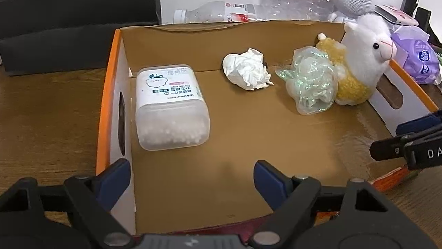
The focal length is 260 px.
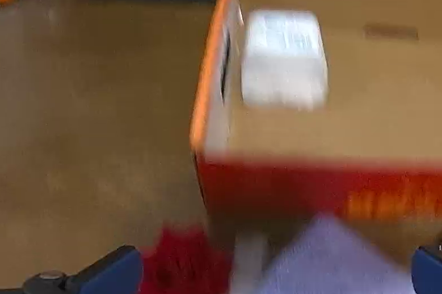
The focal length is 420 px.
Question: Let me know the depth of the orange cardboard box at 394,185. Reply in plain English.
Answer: 22.9 cm from the camera.

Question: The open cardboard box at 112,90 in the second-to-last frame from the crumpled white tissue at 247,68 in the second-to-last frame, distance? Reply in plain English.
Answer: They're about 15.9 cm apart.

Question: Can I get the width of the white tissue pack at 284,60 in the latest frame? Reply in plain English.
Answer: Just about 6.3 cm.

